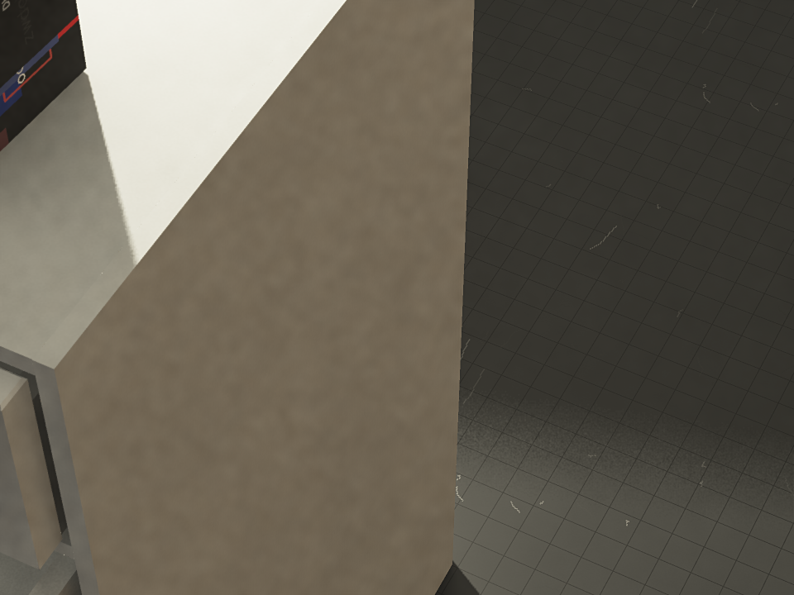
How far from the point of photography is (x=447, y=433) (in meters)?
0.908

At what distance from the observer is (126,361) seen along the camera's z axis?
22.13 inches

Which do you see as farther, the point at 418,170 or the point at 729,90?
the point at 729,90

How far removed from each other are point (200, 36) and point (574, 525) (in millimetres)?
480

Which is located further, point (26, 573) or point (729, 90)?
point (729, 90)

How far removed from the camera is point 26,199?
562 mm

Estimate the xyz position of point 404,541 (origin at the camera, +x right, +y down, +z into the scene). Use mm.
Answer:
(4, 109, 905)

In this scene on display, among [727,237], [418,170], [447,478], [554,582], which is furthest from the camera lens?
[727,237]

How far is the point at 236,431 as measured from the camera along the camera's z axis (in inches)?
26.02

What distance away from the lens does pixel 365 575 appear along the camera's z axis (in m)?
0.866

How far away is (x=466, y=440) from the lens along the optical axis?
1.055 m

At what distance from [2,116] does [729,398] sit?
591 millimetres

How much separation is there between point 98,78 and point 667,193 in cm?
62.7

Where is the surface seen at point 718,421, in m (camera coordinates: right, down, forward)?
(0.169, 0.065, 1.063)

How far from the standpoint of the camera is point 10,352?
1.731ft

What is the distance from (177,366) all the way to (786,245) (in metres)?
0.621

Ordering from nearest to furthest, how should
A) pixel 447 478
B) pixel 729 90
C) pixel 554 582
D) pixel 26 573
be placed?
pixel 26 573, pixel 447 478, pixel 554 582, pixel 729 90

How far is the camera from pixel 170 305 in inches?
22.68

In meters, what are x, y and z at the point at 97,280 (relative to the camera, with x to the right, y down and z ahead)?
(-0.080, -0.005, 0.542)

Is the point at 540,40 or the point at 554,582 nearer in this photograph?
the point at 554,582

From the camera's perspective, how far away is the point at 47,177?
56.8cm

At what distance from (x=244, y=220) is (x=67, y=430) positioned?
9.5 cm

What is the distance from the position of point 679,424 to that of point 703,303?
0.086m
